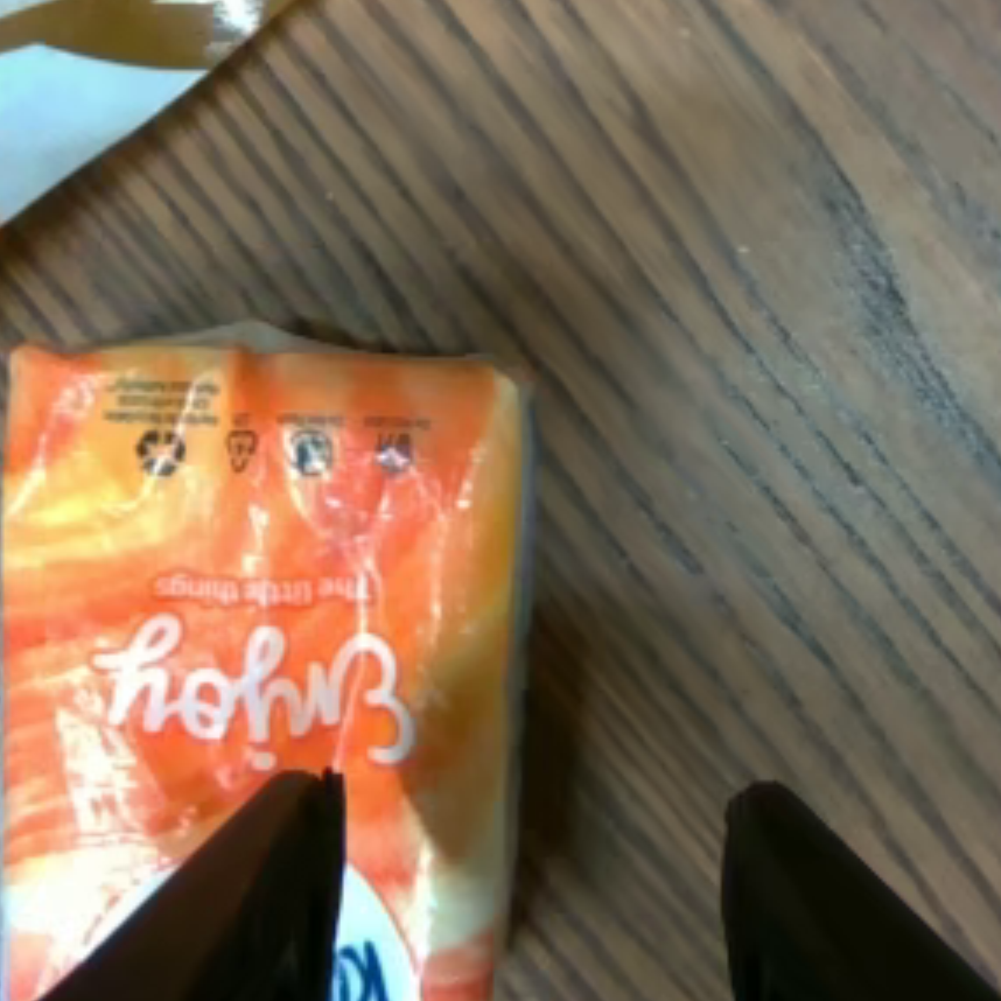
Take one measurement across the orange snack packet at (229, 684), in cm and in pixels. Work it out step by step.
True span ≈ 5.1 cm
Edge pixels: (3, 676), (517, 696)
Span in pixels = sqrt((517 - 3)^2 + (696 - 676)^2) = 514 px
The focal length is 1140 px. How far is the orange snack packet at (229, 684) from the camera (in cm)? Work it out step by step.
Depth = focal length * true span / span in pixels = 1140 * 5.1 / 514 = 11.3 cm
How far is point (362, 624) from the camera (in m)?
0.110
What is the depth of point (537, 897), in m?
0.138
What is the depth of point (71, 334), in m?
0.136
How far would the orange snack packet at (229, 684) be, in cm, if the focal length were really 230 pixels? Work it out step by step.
Depth = focal length * true span / span in pixels = 230 * 5.1 / 514 = 2.3 cm
